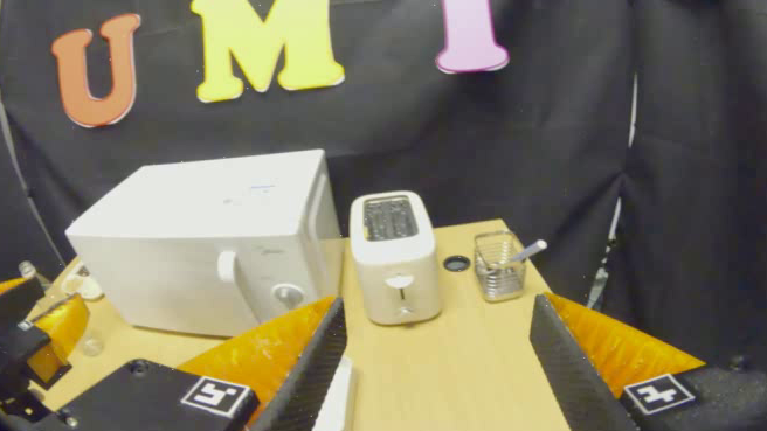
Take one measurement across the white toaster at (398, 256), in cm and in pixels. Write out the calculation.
Real span ≈ 12.2 cm
Edges: (354, 264), (435, 251)
Apparent span = √((435 − 354)² + (264 − 251)²) = 82 px
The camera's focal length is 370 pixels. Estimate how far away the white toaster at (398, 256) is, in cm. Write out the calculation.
Depth = focal length × real span / apparent span = 370 × 12.2 / 82 = 55.0 cm
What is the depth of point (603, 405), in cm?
6.6
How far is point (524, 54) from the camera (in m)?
0.872
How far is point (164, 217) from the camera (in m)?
0.457
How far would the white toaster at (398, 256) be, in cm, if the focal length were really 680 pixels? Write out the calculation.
Depth = focal length × real span / apparent span = 680 × 12.2 / 82 = 101.2 cm
